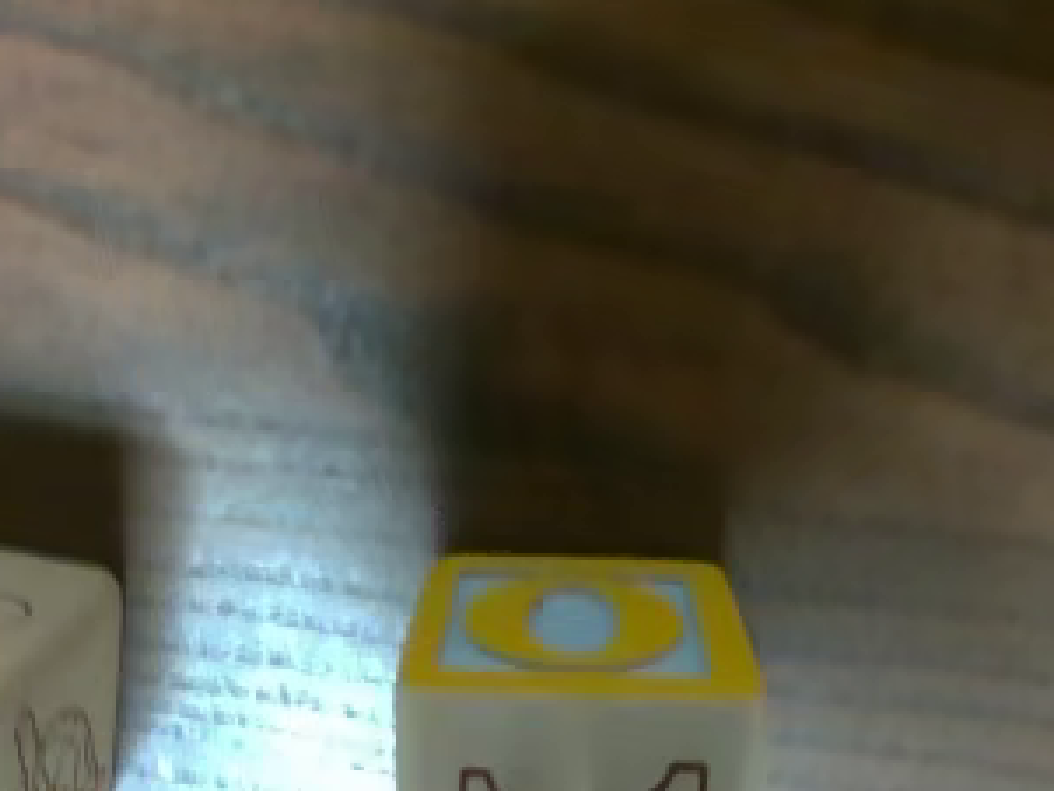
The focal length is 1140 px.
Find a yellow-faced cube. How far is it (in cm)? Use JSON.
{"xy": [579, 691], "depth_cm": 9.2}
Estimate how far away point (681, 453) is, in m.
0.11
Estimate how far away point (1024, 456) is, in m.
0.11
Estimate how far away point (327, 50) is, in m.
0.10
